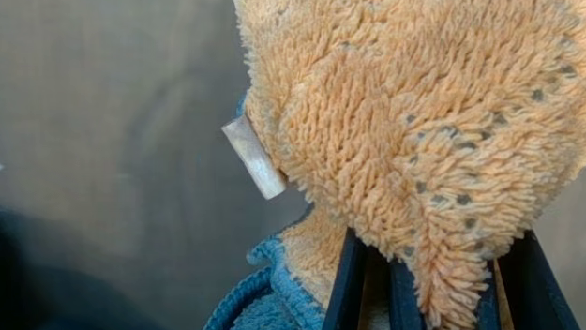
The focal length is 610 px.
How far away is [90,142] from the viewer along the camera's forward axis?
47.3 cm

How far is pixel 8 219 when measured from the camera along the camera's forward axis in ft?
1.693

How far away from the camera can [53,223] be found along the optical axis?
50.9 centimetres

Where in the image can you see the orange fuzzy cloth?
(456, 67)

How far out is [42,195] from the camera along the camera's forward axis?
0.500 metres

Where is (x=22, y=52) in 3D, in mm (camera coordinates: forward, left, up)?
(455, 184, 77)

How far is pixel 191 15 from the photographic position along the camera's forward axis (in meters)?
0.420

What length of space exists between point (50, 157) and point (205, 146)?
0.400 feet

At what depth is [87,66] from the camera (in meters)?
0.449

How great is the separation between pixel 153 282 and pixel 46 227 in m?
0.093

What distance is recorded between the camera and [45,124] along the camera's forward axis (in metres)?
0.474

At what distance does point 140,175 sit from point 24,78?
0.336 feet

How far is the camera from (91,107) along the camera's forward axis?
0.462 m

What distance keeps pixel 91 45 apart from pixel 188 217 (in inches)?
5.51

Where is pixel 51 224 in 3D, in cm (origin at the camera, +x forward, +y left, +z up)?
(51.0, 18.9, -4.8)
